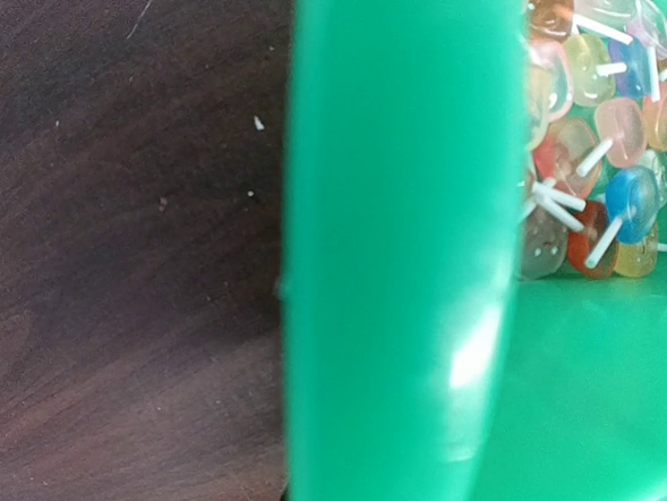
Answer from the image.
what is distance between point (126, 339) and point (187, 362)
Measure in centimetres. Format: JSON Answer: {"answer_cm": 2.4}
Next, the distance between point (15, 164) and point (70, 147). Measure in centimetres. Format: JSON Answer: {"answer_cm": 2.7}
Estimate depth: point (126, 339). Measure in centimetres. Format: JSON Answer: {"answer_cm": 12.1}
